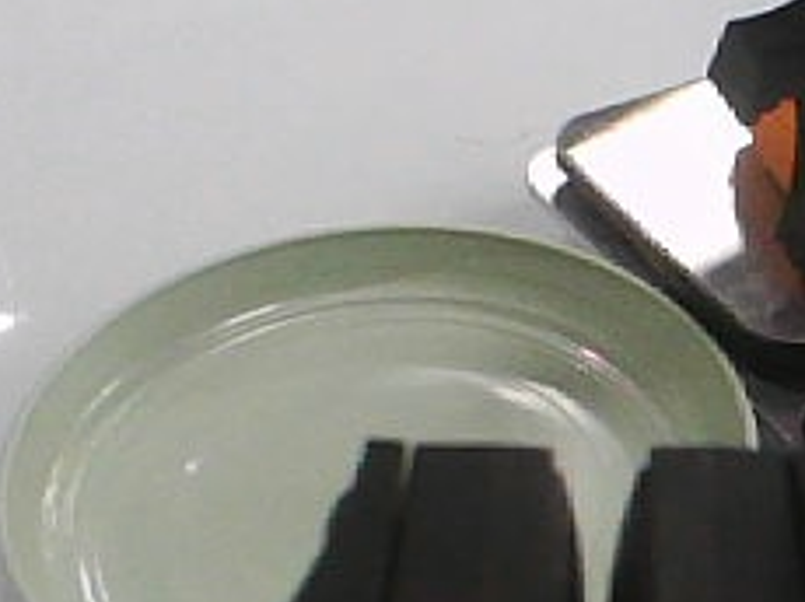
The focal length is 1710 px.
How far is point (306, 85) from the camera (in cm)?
67.9
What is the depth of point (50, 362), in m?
0.531
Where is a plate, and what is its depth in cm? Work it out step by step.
Pixel: (180, 463)
Edges: (3, 516), (747, 404)
Apparent size = √((747 - 3)² + (516 - 404)²) = 752 px
True size ≈ 19.5 cm
Depth = focal length · true size / apparent size = 1710 · 19.5 / 752 = 44.3 cm
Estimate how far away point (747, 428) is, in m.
0.461
